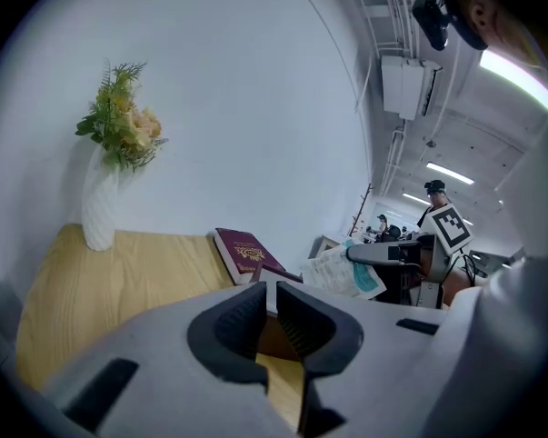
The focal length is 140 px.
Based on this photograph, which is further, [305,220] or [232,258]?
[305,220]

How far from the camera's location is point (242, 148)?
0.416 metres

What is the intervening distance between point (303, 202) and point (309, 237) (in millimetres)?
406

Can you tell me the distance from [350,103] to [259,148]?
44.16 inches

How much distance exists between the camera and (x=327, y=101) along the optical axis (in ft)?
2.144

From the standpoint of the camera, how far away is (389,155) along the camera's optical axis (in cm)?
239.1

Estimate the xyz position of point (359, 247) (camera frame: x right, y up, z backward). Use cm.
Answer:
(12.9, -4.4, -18.8)

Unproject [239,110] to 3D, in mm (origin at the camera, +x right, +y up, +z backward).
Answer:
(-106, 339, -352)

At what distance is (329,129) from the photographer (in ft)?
2.525

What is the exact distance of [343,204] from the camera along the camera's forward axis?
1587 mm

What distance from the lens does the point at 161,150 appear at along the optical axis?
10.01 inches

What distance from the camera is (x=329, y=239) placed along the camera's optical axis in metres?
1.254

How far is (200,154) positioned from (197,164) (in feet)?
0.095

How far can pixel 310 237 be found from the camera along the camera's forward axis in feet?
3.704

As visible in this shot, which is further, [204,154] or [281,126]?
[281,126]

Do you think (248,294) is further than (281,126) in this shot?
No

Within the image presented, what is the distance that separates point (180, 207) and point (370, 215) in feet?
16.101

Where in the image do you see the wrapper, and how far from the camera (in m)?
(347, 272), 0.196 m
